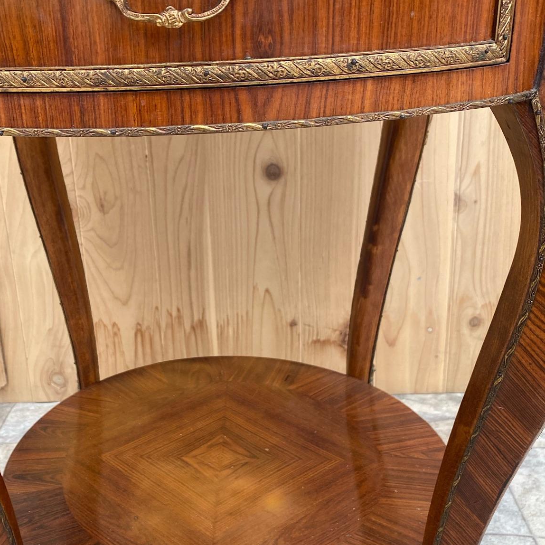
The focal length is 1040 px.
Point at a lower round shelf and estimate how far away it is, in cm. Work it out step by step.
Pixel: (227, 501)
Endpoints: (13, 501), (429, 497)
Apparent span = √((429 - 13)² + (501 - 497)²) = 416 px
Actual span ≈ 33.3 cm
Distance = focal length × actual span / apparent span = 1040 × 33.3 / 416 = 83.2 cm
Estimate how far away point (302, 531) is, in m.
0.789
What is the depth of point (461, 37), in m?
0.552
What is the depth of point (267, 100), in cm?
54.9
